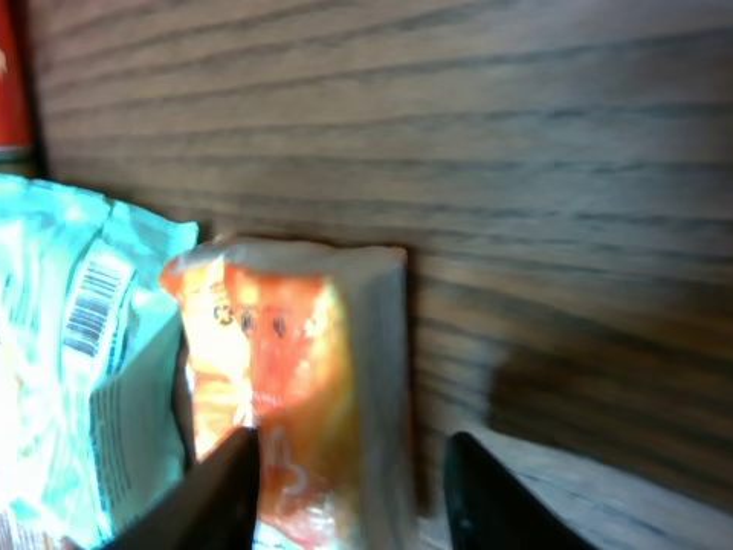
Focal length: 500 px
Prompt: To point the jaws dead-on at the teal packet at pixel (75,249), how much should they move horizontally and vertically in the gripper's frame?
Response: left: 7.5 cm, up: 2.2 cm

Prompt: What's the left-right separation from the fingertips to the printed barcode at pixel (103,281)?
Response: left: 6.5 cm

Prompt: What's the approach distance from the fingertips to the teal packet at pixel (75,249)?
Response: about 5.1 cm

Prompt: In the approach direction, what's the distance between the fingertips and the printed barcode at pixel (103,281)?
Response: about 4.3 cm

